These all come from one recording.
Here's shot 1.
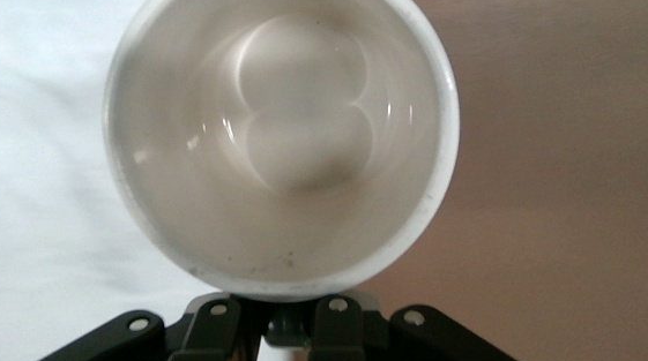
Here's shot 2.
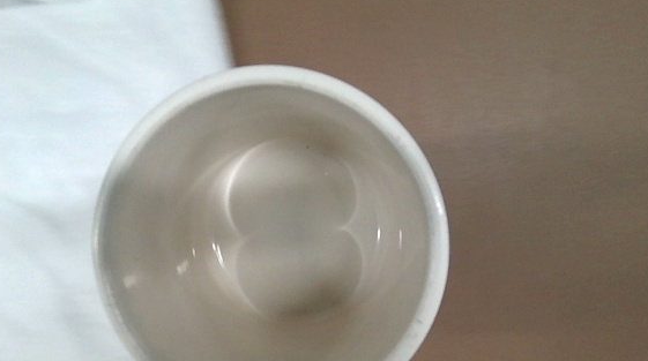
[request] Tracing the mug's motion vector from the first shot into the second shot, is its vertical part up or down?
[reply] down
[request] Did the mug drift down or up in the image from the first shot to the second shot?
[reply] down
